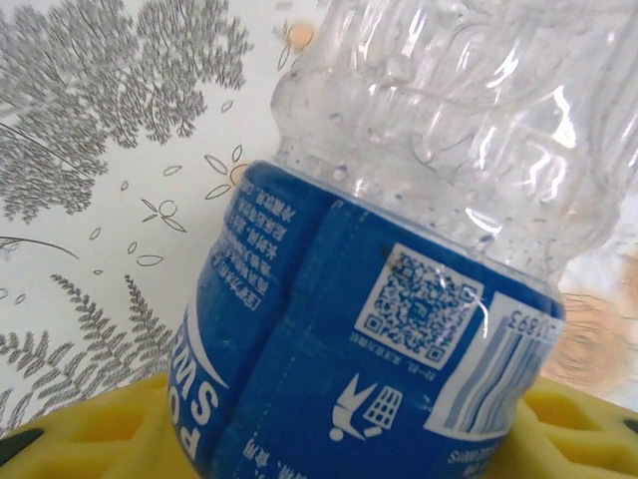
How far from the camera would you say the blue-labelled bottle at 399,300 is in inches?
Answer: 2.1
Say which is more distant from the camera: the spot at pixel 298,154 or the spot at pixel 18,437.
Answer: spot at pixel 298,154
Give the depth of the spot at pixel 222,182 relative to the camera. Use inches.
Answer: 6.0
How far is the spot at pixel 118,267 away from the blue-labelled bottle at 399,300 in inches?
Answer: 5.1
